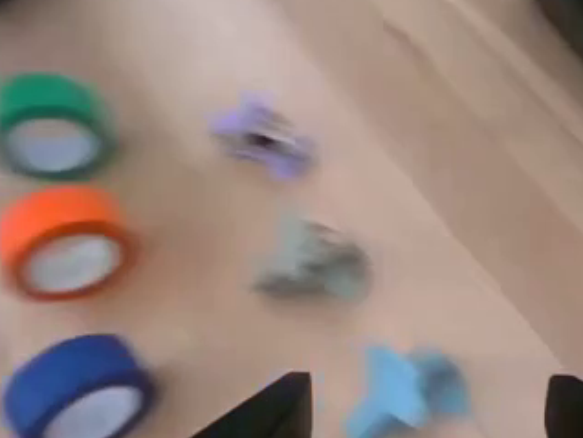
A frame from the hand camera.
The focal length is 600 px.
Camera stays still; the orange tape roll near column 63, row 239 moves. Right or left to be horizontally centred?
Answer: right
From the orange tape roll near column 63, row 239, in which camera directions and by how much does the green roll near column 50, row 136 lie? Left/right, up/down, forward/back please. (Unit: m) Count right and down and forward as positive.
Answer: -0.037, -0.064, 0.055
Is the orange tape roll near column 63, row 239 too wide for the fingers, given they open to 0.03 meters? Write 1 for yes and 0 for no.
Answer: 1
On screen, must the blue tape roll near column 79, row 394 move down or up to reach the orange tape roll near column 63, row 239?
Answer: up
